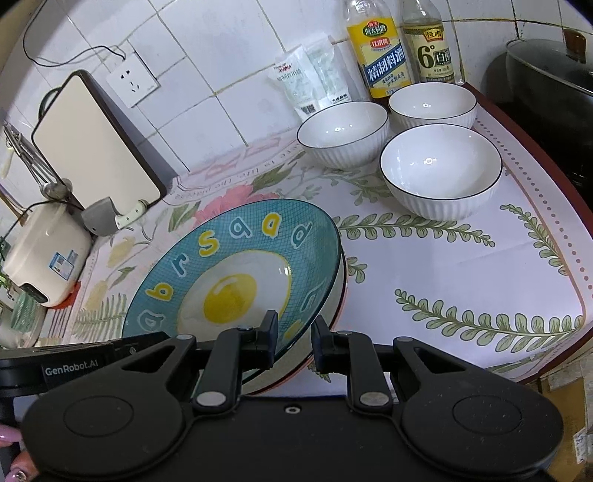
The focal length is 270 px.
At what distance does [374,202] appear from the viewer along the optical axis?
0.962 feet

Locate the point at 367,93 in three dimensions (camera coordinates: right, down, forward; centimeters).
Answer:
(13.5, -28.8, 41.5)

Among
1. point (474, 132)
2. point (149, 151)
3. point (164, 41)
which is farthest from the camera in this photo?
point (149, 151)

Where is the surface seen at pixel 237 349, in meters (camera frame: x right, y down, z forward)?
(-0.017, 0.029, 0.082)

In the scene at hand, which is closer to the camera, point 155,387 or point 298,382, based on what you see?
point 155,387

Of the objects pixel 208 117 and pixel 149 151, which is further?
pixel 149 151

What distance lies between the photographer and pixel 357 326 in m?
0.22

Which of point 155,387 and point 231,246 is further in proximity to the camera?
point 231,246

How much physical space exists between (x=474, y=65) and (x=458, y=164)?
0.32m

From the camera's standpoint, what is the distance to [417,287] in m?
0.22

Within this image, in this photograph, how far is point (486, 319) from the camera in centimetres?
17.6

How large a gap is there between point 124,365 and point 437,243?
10.01 inches

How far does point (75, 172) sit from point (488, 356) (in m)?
0.81

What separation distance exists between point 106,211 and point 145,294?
503 millimetres

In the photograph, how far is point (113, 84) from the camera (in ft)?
1.22

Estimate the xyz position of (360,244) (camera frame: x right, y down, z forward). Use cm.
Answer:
(6.9, -1.3, 27.1)

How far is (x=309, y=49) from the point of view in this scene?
13.67 inches

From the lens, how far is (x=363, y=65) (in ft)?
1.09

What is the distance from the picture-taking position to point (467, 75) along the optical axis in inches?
13.85

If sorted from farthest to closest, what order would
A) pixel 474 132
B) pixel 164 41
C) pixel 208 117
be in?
1. pixel 208 117
2. pixel 164 41
3. pixel 474 132

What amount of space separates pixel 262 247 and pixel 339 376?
125 mm

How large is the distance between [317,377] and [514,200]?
267 millimetres

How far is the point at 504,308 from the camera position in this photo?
0.17 meters
